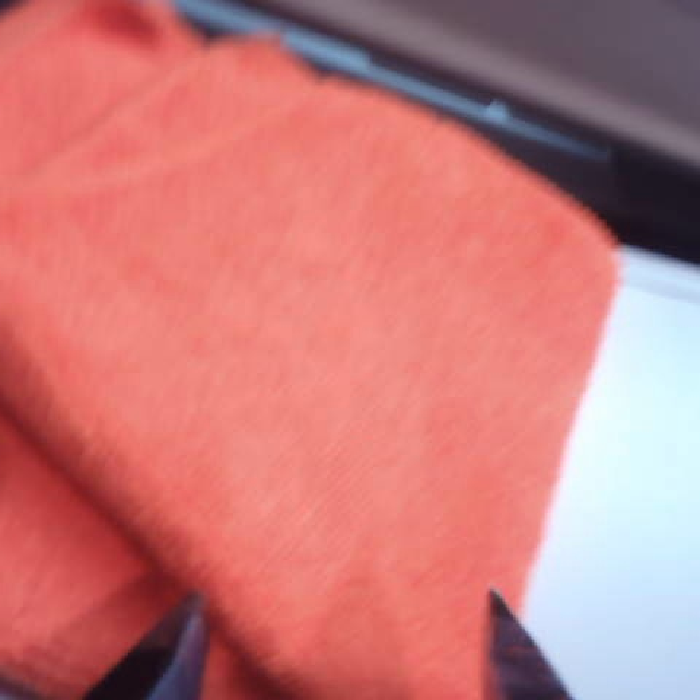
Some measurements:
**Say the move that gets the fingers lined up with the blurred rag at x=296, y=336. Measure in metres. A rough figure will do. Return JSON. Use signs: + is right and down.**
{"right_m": -0.02, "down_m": -0.01}

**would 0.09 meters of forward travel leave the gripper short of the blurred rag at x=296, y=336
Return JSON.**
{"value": false}

